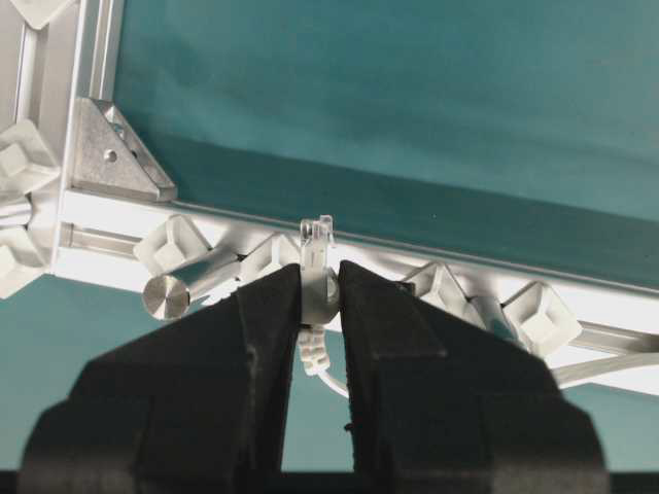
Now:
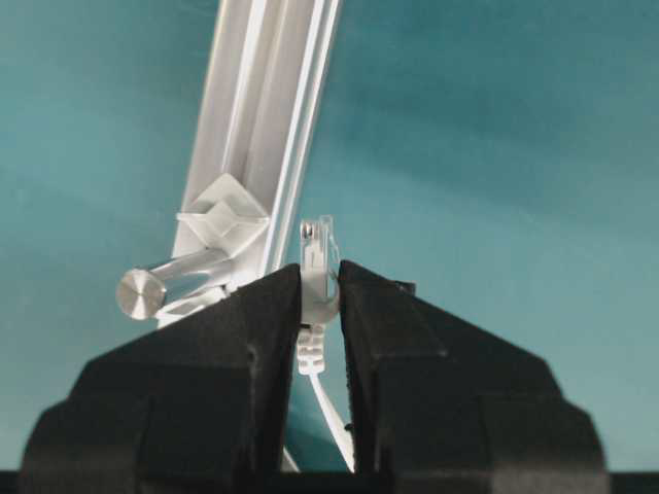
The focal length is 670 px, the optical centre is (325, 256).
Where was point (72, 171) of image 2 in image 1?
out of view
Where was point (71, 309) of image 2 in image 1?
out of view
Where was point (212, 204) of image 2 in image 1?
out of view
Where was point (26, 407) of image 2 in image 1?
out of view
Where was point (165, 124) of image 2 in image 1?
out of view
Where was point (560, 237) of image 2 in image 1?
out of view
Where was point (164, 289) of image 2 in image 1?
moved
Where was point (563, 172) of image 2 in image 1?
out of view
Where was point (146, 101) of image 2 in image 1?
out of view
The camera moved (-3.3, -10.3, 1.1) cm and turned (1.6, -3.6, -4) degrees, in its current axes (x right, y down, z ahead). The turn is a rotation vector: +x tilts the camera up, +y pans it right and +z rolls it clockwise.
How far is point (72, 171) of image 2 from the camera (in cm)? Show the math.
In image 1: out of view, so can't triangulate
Depth ≈ 24.3 cm
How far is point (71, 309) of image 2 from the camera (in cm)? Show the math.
In image 1: out of view, so can't triangulate
Depth ≈ 24.8 cm
